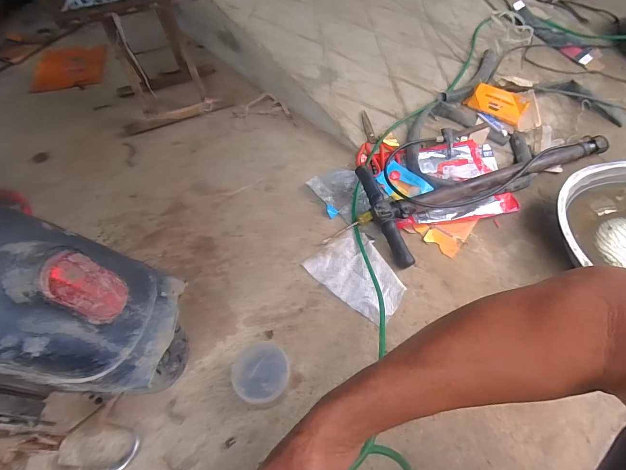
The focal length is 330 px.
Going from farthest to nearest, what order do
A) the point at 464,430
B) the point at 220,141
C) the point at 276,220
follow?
the point at 220,141
the point at 276,220
the point at 464,430

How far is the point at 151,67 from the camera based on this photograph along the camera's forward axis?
1.166 meters

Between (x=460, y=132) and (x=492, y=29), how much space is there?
546 millimetres

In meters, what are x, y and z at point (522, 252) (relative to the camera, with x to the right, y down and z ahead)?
(0.447, 0.036, 0.679)

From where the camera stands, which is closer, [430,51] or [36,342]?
[36,342]

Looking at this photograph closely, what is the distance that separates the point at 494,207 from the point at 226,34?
37.01 inches

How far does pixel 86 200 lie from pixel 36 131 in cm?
36.5

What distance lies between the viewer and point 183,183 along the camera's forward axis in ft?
2.693

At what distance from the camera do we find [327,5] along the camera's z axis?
107.2cm

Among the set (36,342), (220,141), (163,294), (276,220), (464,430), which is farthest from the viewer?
(220,141)

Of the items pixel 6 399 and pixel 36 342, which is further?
pixel 6 399

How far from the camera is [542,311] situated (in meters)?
0.214

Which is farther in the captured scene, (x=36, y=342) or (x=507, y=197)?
(x=507, y=197)

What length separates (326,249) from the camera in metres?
0.685

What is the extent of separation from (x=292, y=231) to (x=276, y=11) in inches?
30.13

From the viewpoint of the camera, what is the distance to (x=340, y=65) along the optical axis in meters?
0.956

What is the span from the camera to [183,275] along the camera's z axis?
68.2 cm

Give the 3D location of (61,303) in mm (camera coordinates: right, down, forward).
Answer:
(-159, 43, 221)

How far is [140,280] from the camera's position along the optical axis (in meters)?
0.294

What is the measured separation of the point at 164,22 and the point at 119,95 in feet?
1.233

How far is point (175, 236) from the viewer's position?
729 millimetres

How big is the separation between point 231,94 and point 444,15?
819mm

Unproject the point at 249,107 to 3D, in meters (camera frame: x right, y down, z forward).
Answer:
(-0.189, -0.387, 0.989)
